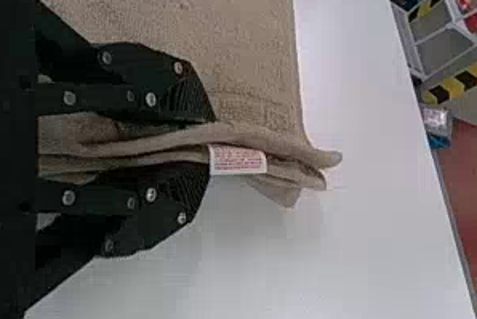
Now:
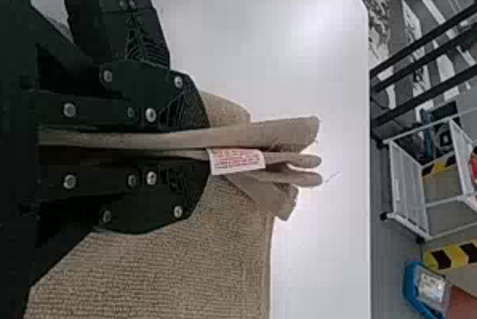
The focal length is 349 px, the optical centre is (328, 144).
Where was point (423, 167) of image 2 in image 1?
[408, 13]
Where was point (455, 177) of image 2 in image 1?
[442, 10]
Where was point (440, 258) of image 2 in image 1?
[439, 93]
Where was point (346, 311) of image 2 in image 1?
[377, 23]
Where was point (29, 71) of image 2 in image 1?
on the gripper
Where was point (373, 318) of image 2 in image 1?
hidden
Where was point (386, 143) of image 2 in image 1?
out of view
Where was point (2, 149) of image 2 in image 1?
on the gripper
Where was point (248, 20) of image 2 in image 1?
out of view
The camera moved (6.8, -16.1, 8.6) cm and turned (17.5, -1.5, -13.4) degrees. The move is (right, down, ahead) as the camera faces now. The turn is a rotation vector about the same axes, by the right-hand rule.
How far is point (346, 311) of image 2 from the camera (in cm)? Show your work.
Match in image 1: (377, 23)
Lens distortion: small
Corrected for the turn = (377, 23) rotated by (-17.5, 1.5, 13.4) degrees = (397, 148)
Disparity in y = 148 - 311 = -163 px
Pixels from centre = 148 - 144 = 4 px
Depth = (focal length * move down - pixels from centre * move ahead) / disparity = (349 * (-16.1) - 4 * 8.6) / (-163) = (-5618.9 - 34.4) / (-163) = -5653.3 / (-163) = 34.7 cm
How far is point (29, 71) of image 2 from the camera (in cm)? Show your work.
Match in image 1: it moves with the camera, so can't triangulate
Estimated depth ≈ 10.5 cm
